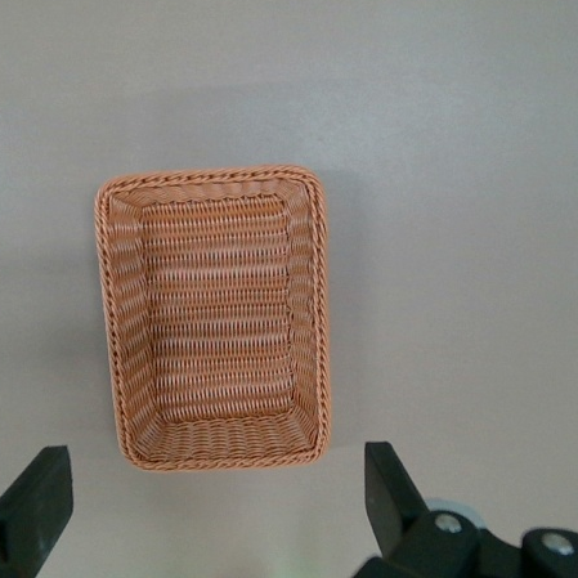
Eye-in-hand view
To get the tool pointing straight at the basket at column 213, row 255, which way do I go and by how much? Approximately 3.0 cm to the left and 2.9 cm up.
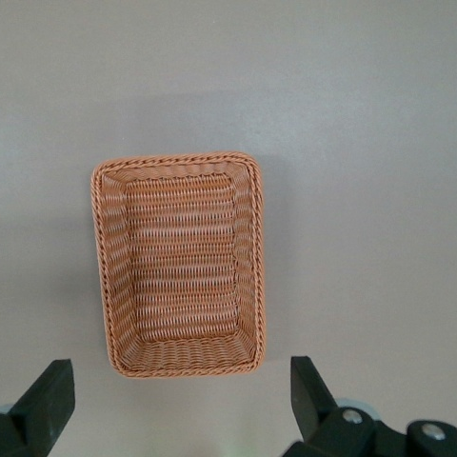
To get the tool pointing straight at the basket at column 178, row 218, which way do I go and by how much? Approximately 3.0 cm to the left and 2.9 cm up.
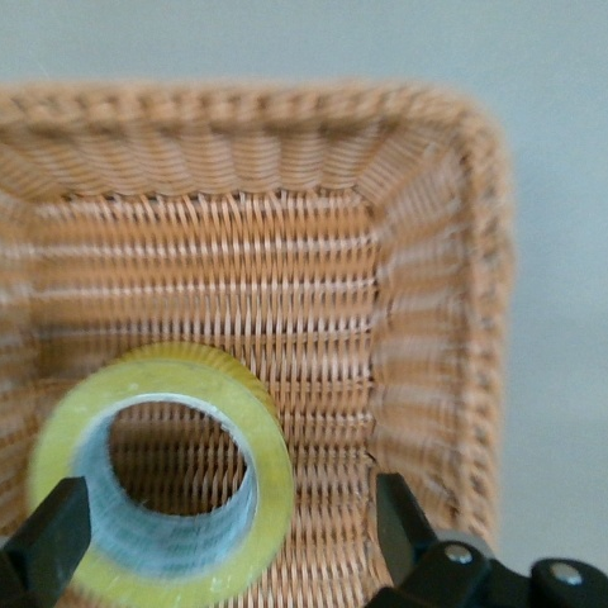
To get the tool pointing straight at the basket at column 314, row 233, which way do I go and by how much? Approximately 3.6 cm to the right and 8.6 cm up.
